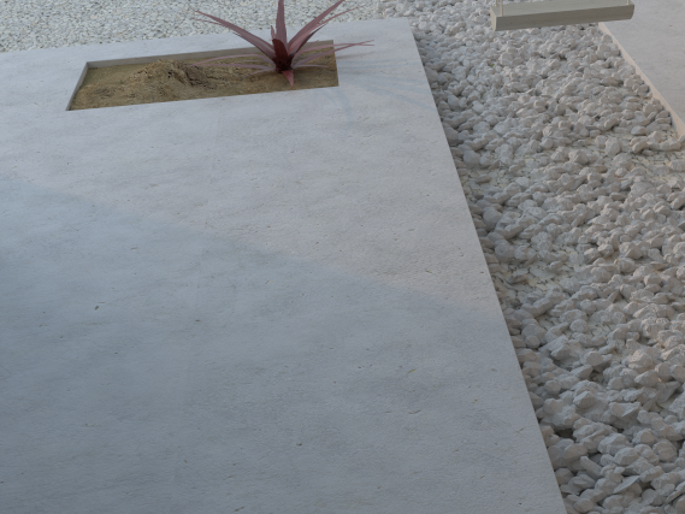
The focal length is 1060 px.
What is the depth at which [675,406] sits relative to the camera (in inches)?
93.3

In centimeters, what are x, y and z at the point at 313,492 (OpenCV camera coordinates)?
(-6, 47, 210)

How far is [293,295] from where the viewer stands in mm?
2786

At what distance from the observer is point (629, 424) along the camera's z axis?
2329 mm

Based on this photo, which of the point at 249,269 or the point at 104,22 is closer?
the point at 249,269

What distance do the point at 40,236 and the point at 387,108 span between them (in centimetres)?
132

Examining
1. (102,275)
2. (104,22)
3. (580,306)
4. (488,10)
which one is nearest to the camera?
(580,306)

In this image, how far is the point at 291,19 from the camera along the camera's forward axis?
5249 mm

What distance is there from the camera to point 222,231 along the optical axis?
10.3 ft

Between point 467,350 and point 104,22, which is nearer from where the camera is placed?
point 467,350

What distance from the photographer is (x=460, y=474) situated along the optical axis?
6.91 ft

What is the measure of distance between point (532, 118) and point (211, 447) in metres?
2.10

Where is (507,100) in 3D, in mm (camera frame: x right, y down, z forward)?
(619, -581, 4049)

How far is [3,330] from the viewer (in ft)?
9.06

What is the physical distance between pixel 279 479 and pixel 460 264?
3.09 feet

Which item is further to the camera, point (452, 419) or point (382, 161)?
point (382, 161)

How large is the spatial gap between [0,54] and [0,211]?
1.59 meters

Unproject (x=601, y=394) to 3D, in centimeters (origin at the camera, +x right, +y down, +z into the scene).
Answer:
(59, 31, 239)

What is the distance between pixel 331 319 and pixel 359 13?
2.89 m

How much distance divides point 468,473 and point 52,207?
1808mm

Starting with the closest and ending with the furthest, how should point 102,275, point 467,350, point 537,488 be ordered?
point 537,488, point 467,350, point 102,275

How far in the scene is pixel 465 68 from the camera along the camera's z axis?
4.38 metres

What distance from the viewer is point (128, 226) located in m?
3.22
